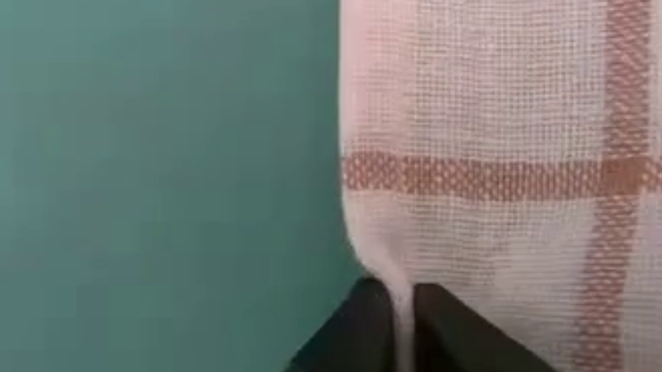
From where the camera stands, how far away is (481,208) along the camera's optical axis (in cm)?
10.7

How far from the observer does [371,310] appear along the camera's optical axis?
92 millimetres

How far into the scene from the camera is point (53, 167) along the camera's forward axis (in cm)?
9.6

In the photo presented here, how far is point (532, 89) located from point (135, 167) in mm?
63

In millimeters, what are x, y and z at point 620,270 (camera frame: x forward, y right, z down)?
(102, 46, 13)

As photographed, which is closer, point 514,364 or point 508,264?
point 514,364

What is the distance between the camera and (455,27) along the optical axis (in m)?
0.11

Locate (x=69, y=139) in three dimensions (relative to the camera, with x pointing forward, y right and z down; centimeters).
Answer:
(9.6, -3.8, -0.7)

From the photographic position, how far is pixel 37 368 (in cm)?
9.8

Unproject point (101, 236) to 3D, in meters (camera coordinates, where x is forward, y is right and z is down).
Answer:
(0.098, -0.034, 0.008)

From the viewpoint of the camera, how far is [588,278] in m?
0.10

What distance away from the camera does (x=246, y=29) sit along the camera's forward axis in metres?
0.10

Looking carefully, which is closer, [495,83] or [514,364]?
[514,364]

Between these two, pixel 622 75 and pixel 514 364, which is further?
pixel 622 75

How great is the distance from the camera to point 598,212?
10.4cm

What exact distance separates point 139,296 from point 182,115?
28 millimetres

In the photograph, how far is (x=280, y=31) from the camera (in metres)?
0.10

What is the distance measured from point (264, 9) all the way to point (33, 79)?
0.04 m

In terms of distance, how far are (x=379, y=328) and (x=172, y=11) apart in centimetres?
5.5

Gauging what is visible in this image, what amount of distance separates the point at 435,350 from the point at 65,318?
0.06 meters
